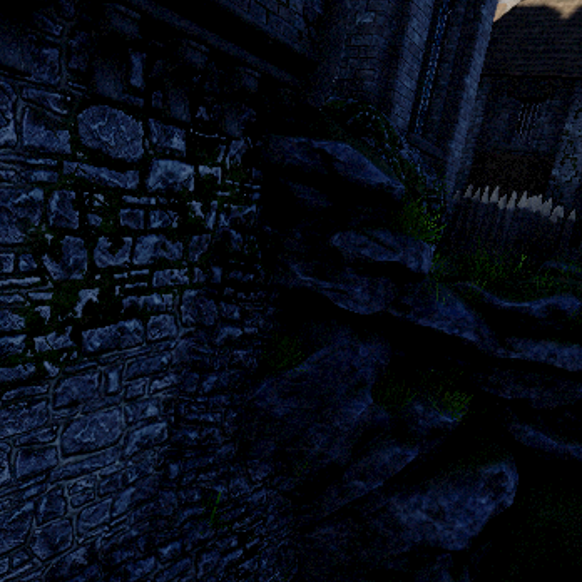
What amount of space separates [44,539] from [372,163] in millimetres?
7034

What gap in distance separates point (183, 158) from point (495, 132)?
55.0 feet

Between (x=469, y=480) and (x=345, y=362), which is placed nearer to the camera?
(x=345, y=362)

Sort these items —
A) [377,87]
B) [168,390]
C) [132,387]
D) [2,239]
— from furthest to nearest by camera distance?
[377,87], [168,390], [132,387], [2,239]

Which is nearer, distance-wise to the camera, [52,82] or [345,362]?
[52,82]

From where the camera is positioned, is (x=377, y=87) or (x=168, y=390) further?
(x=377, y=87)

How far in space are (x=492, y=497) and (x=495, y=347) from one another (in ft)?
11.0

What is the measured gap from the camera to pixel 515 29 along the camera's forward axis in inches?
822

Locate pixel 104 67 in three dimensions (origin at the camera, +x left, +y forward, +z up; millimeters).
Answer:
(1893, 5834, 2204)

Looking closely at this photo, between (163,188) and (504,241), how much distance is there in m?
11.7

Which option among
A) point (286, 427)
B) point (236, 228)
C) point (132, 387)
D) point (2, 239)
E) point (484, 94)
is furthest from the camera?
point (484, 94)

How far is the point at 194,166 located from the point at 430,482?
794cm

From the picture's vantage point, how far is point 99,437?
6.79 meters

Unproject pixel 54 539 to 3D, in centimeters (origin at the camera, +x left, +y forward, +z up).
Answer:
(302, 649, -319)

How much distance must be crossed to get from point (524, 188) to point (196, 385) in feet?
53.9

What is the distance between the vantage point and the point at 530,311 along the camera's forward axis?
39.8 ft

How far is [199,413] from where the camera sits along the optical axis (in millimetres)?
8172

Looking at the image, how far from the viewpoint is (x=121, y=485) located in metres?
7.28

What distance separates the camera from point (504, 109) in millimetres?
20486

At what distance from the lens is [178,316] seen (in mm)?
7561

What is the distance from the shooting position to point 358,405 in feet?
33.1

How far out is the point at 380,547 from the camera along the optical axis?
36.2 ft

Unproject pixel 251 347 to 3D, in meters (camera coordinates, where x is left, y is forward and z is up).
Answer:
(0.67, 9.09, -1.01)
